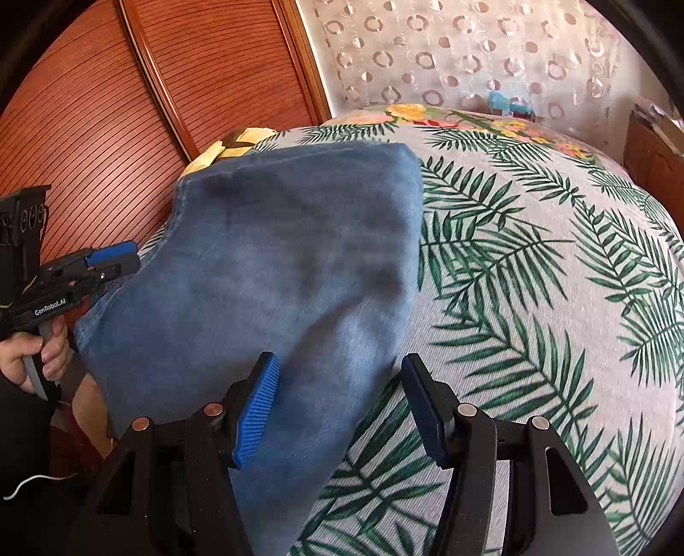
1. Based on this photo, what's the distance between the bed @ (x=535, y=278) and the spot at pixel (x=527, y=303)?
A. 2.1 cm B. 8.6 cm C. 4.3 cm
A.
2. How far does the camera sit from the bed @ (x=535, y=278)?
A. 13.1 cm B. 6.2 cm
A.
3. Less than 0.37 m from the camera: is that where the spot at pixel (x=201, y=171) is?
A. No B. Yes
B.
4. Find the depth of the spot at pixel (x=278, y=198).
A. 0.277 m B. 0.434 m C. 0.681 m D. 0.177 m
D.
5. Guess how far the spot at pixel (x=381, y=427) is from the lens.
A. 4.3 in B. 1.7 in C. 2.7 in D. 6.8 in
A.
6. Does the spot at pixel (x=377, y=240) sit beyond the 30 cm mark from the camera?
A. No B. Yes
A.
